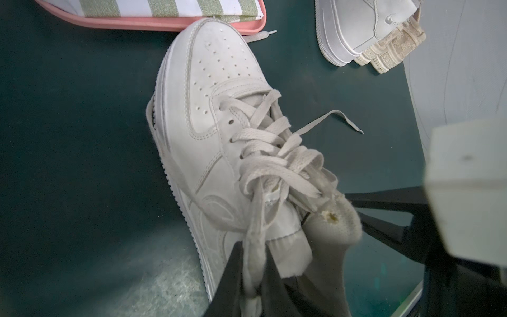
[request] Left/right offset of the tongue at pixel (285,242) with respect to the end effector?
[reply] Right 0.7 inches.
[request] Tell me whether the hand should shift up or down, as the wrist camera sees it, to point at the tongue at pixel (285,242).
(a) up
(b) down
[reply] (a) up
